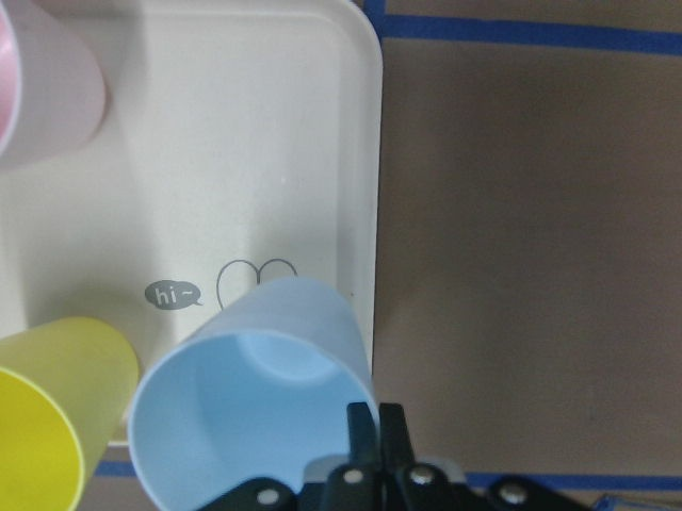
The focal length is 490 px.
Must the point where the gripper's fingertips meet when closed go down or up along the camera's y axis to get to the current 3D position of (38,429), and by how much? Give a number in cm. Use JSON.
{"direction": "down", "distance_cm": 2.7}

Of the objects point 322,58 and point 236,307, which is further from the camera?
point 322,58

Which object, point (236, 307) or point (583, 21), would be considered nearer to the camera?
point (236, 307)

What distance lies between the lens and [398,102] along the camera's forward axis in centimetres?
23.8

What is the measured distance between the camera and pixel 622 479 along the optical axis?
11.48 inches

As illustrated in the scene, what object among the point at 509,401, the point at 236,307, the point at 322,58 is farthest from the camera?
the point at 509,401

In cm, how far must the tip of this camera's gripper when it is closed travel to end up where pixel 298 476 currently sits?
4.4

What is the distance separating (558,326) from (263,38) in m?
0.210

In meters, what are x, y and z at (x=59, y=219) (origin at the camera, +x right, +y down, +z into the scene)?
(-0.141, -0.019, 0.244)

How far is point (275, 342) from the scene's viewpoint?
0.225 m

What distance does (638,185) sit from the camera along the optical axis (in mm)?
250

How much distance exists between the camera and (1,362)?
0.594 ft

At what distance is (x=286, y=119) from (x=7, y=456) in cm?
20.1

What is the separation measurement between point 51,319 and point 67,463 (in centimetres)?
7.4

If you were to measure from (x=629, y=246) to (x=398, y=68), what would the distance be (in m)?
0.151

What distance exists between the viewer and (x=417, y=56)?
0.766ft

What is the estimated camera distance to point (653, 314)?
267mm

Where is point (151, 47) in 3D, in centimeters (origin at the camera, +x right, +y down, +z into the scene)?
(-8.8, -9.7, 22.6)

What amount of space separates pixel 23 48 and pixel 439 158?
0.174m

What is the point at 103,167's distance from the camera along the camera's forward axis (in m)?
0.239

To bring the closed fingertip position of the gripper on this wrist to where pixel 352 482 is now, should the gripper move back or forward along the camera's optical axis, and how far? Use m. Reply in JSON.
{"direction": "back", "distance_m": 0.050}

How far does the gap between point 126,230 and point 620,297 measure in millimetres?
260

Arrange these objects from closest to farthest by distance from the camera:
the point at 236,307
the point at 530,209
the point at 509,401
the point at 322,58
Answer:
1. the point at 236,307
2. the point at 322,58
3. the point at 530,209
4. the point at 509,401

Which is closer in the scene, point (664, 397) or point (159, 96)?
point (159, 96)

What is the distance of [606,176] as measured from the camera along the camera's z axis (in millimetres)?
249

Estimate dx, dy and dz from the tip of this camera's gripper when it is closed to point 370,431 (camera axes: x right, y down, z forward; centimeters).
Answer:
(-0.5, -0.9, -2.2)

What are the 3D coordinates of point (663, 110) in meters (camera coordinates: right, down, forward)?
(0.157, -0.072, 0.242)
